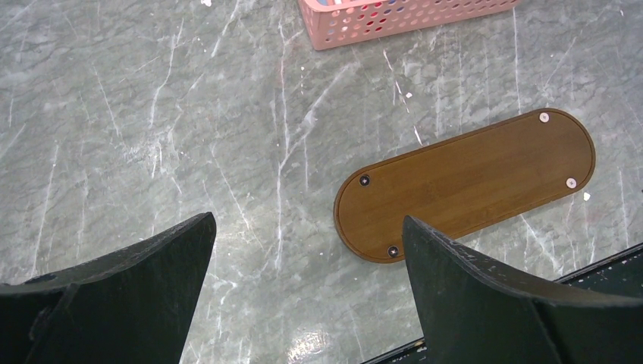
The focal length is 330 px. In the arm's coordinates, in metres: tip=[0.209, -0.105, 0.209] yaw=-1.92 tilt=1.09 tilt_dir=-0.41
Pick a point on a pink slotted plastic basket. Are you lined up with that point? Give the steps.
Pink slotted plastic basket: pixel (358, 20)
Where the gripper would land if lowered straight down: (292, 238)
Gap right in the picture ≈ 0.060 m
Gap up in the picture ≈ 0.219 m
Picture right, in the arm's axes = (cos(yaw), sin(yaw)) = (cos(-1.92), sin(-1.92)) = (-0.342, -0.940)
Picture up, in the arm's axes = (-sin(yaw), cos(yaw)) = (0.940, -0.342)
Move = gap right × picture right + gap up × picture up = 0.060 × (-0.342, -0.940) + 0.219 × (0.940, -0.342) = (0.185, -0.131) m
New position = tip + move = (0.209, -0.105) + (0.185, -0.131) = (0.394, -0.236) m
Length of the move = √(0.185² + (-0.131)²) = 0.227 m
Lined up (within 0.02 m)? 0.227 ≥ 0.02, so no
